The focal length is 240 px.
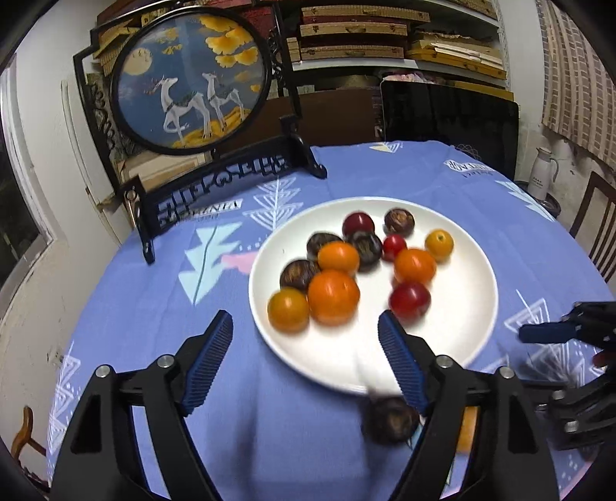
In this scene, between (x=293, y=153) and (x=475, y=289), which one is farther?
(x=293, y=153)

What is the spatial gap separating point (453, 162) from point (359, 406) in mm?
523

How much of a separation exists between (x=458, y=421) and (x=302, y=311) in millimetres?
159

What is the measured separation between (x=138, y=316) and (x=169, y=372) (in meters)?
0.264

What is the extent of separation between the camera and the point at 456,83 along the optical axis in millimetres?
875

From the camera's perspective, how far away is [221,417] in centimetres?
15.9

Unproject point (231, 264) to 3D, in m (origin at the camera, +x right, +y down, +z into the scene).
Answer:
(-0.098, 0.015, 0.306)

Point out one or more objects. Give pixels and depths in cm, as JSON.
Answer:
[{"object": "dark fruit", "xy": [391, 420], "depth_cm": 12.5}, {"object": "white plate", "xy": [462, 328], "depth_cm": 17.7}]

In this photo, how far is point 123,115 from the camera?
0.851 ft

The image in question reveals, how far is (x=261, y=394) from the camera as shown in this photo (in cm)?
17.5

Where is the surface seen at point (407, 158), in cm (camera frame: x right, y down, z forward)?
(24.8, -22.7, 50.1)

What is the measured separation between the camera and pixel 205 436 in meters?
0.143

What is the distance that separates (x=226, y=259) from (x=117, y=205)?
1.339 m

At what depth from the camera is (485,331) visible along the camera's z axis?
0.147 meters

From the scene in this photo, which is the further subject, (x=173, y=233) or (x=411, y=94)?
(x=411, y=94)

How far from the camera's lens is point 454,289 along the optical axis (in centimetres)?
21.5

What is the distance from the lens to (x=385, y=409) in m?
0.132
